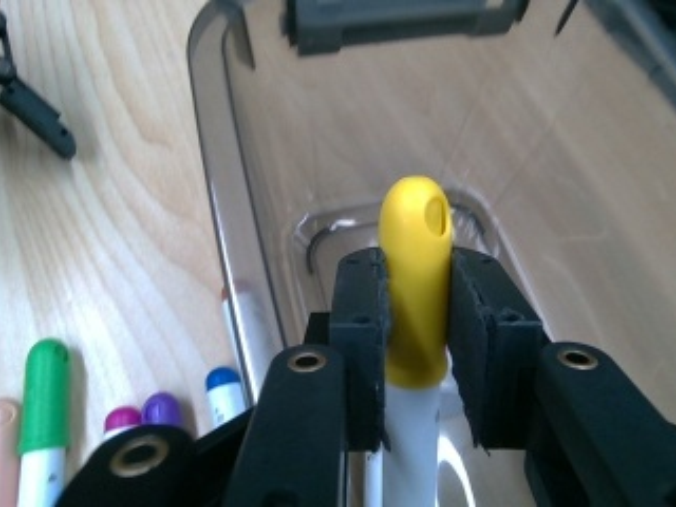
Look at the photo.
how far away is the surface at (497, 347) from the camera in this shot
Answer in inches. 2.8 in.
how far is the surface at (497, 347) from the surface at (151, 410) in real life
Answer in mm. 175 mm.
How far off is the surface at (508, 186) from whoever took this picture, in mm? 276 mm.
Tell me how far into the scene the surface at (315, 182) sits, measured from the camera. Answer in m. 0.271 m.
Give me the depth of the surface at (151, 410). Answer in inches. 8.0 in.
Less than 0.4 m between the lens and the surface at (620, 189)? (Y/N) Y.
